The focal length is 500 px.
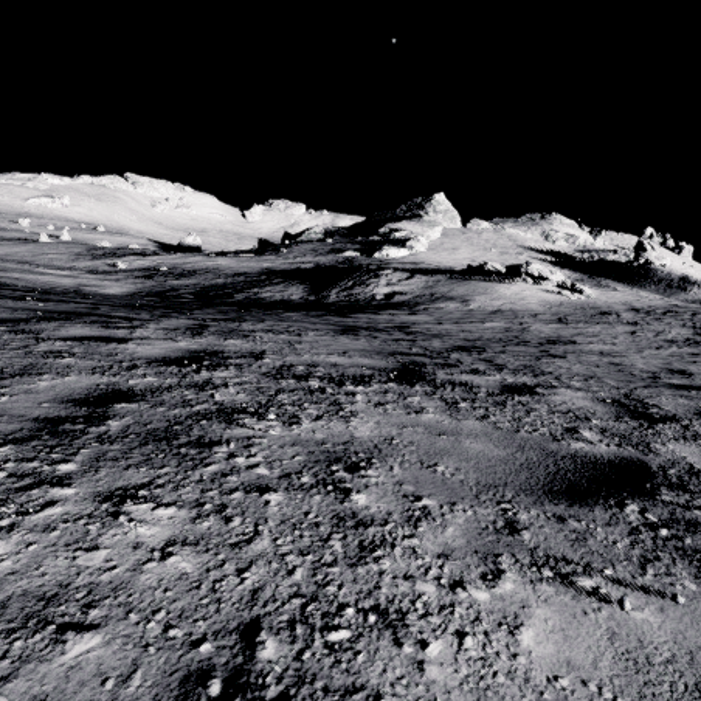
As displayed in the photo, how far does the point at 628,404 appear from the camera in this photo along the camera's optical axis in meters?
5.39

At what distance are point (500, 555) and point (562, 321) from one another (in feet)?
64.8

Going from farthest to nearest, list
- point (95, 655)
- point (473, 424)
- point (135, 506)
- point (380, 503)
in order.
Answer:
point (473, 424) → point (380, 503) → point (135, 506) → point (95, 655)

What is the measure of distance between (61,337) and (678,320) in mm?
25641

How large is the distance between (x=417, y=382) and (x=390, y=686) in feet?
12.2

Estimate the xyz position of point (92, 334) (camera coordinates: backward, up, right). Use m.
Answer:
(-4.66, 0.17, -2.53)

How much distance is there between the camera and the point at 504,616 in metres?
1.47

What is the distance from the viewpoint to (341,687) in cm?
112

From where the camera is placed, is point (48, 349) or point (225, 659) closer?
point (225, 659)

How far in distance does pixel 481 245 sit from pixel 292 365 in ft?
218

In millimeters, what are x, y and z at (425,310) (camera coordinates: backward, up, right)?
(-22201, 1837, 3246)

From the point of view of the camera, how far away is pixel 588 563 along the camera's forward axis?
6.06ft

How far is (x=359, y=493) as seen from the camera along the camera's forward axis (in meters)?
2.06

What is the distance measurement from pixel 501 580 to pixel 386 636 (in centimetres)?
50

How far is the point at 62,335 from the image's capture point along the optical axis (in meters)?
4.35

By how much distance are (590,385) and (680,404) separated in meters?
0.88

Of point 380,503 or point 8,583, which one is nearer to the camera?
point 8,583

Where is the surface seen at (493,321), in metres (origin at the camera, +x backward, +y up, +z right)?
(-18.10, 1.10, 5.02)

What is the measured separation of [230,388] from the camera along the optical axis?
3424 millimetres

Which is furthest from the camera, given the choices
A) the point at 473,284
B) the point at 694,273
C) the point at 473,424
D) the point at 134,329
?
the point at 694,273

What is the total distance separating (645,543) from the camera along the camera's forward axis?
208 centimetres

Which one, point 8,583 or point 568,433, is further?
point 568,433

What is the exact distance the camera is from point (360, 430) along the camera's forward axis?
2938 millimetres
